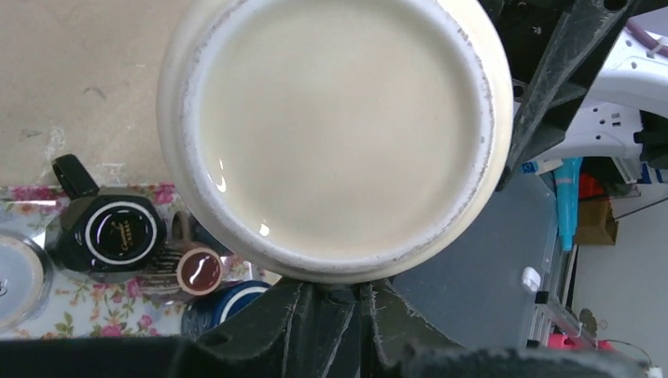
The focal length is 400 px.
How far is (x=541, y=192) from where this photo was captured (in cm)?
93.1

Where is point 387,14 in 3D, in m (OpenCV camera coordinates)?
(0.011, -0.036, 0.083)

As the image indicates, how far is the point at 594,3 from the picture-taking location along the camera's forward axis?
140 mm

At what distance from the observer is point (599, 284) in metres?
2.252

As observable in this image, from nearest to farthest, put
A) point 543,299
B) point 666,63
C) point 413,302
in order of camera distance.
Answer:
point 666,63 → point 413,302 → point 543,299

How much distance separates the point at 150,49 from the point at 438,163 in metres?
0.456

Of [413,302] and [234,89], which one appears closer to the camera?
[234,89]

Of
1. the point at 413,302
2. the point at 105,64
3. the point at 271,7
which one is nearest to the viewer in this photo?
the point at 271,7

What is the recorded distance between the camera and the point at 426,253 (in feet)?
0.333

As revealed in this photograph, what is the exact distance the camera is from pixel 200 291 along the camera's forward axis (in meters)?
0.359

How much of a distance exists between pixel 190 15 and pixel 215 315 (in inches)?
13.10

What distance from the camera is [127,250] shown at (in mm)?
310

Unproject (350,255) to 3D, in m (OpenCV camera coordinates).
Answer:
(0.004, 0.016, 0.099)

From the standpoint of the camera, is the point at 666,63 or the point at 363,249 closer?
the point at 363,249

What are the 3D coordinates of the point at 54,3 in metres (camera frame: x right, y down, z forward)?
(-0.274, -0.183, 0.412)

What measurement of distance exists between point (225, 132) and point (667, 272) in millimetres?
2723

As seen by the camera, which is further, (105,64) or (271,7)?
(105,64)

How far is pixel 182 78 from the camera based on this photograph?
0.087 meters

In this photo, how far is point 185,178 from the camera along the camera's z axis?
0.312 feet

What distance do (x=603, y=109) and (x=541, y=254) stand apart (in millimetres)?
543

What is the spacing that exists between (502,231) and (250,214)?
80.7cm

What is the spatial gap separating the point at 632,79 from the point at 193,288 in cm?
41.5

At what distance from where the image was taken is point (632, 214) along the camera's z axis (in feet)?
7.728
